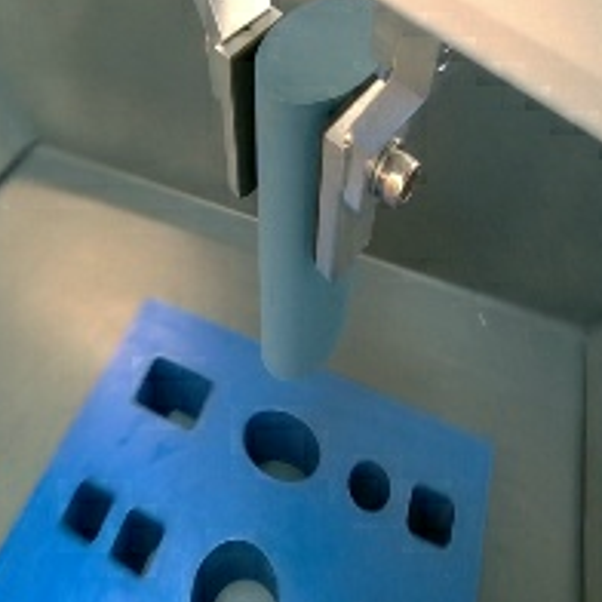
Question: What is the distance between the camera and the surface at (44, 569), in centimeters?
Answer: 23.3

Question: Check: the surface at (13, 241) nearer than 80 cm to camera? Answer yes or no.
Answer: yes

Question: Give me the depth of the surface at (428, 449). (Unit: centimeters)
Answer: 27.0

Question: Ranking the surface at (90, 379) and the surface at (305, 29) by distance from the camera, which comes out farther?
Answer: surface at (90, 379)

Question: Camera-to-surface at (370, 13) range, in centimeters?
Answer: 13.1

Question: How far away from the viewer does the surface at (299, 59) sit, in centimeters?
Answer: 12.1

Question: Tell me how far it is between the surface at (13, 241) and the surface at (370, 13). (Unit: centimeters)
Answer: 40.4

